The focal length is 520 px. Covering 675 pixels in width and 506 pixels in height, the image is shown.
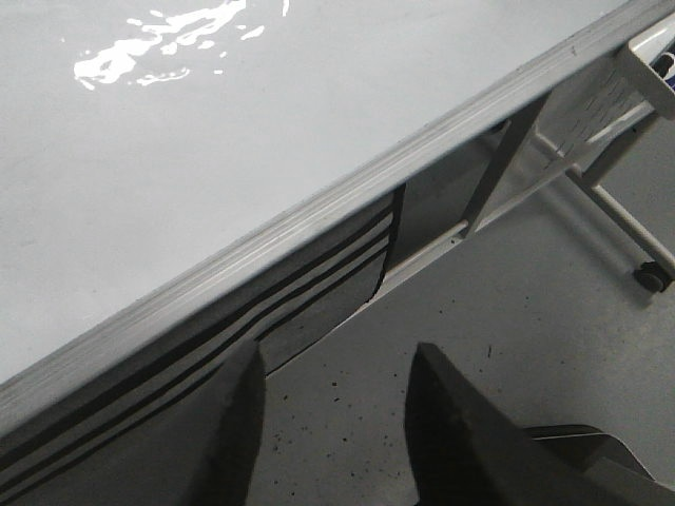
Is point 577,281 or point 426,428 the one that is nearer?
point 426,428

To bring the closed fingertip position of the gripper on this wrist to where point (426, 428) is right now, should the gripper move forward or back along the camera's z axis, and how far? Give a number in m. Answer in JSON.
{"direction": "back", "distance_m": 0.018}

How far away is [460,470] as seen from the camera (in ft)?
0.262

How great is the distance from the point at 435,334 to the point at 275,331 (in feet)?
2.224

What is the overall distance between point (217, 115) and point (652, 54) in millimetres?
453

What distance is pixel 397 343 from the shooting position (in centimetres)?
107.7

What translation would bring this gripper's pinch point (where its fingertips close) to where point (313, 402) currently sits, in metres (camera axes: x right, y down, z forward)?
(-0.048, 0.302, 0.908)

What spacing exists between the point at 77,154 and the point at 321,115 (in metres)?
0.104

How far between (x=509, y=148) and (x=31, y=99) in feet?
1.423

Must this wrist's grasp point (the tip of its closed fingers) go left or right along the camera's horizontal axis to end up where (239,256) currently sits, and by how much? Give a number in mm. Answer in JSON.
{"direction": "left", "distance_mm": 45}

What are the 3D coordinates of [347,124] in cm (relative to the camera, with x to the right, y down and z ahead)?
(0.4, -5.2, 25.1)

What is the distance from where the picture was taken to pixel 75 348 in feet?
0.726

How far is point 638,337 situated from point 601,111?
67.5 centimetres

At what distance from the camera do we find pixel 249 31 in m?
0.216

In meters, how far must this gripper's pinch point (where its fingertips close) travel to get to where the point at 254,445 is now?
0.022

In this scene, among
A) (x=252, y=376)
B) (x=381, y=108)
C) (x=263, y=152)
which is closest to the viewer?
(x=252, y=376)

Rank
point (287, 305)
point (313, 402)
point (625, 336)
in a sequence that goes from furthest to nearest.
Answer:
point (625, 336) → point (313, 402) → point (287, 305)

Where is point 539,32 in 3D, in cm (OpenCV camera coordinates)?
(10.9, -10.9, 28.5)

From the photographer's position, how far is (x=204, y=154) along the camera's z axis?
0.728 feet

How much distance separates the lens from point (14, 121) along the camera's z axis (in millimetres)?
185

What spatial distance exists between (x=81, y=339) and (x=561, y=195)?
3.930 ft

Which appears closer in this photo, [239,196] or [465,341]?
[239,196]

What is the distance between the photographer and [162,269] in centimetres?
23.0

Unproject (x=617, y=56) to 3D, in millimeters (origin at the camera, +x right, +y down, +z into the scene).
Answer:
(260, -164, 490)

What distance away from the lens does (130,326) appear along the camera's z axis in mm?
228

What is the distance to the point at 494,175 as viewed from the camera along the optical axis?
56.0 cm
